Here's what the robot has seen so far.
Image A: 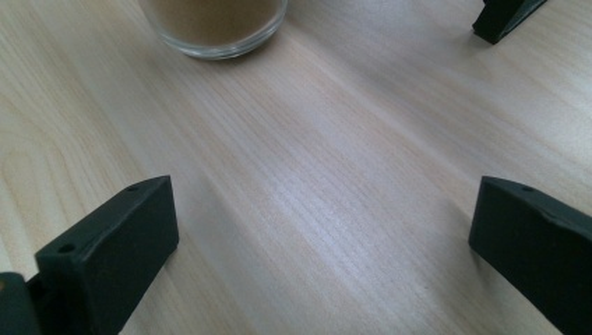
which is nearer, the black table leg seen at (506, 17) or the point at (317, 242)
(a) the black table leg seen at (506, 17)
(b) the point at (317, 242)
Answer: b
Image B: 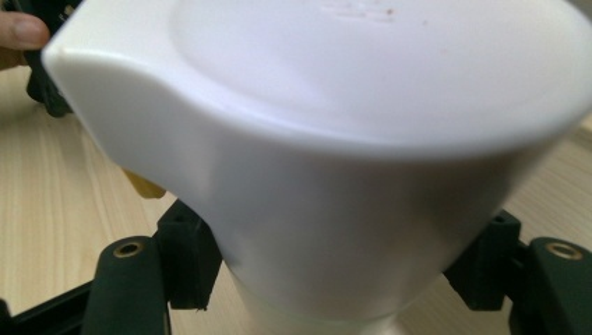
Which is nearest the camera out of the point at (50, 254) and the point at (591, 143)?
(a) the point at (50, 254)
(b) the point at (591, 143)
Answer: a
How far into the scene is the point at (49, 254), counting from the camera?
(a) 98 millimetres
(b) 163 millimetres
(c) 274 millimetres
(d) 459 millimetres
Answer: b
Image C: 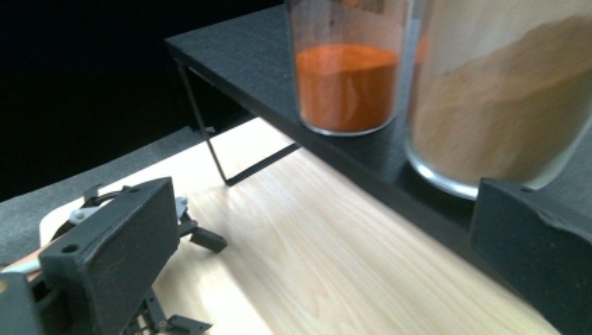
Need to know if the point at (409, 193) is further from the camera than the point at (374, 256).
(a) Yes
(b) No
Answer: b
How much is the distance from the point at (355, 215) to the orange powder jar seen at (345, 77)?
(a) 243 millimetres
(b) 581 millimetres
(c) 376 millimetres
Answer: a
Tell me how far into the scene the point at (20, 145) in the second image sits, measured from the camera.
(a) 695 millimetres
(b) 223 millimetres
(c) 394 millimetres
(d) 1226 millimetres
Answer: b
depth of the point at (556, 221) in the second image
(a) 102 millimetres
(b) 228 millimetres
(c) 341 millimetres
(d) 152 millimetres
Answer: d
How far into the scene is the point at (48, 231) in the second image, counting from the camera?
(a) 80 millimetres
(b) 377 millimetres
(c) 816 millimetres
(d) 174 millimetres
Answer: d
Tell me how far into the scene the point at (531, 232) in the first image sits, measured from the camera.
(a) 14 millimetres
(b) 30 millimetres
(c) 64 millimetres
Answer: c
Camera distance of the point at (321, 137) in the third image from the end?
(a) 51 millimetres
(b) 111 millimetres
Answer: b
